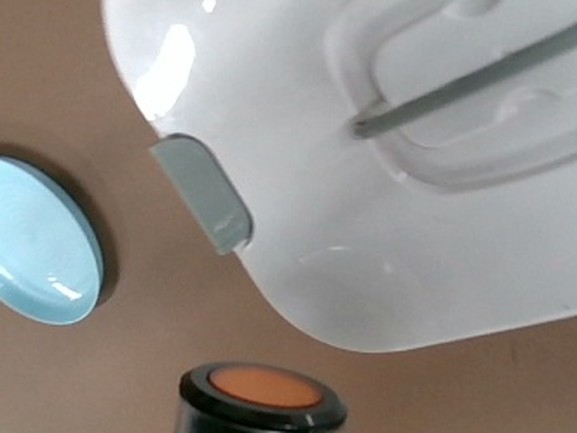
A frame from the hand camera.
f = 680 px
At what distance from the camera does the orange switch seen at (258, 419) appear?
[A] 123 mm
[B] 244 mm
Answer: A
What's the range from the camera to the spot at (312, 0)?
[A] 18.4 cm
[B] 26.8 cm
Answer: B
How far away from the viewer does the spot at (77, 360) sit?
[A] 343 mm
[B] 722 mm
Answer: B
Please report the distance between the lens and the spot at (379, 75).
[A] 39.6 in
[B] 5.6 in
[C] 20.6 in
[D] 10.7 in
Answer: D
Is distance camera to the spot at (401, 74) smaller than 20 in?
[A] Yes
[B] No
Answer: A
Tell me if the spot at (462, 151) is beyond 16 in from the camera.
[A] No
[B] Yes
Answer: A
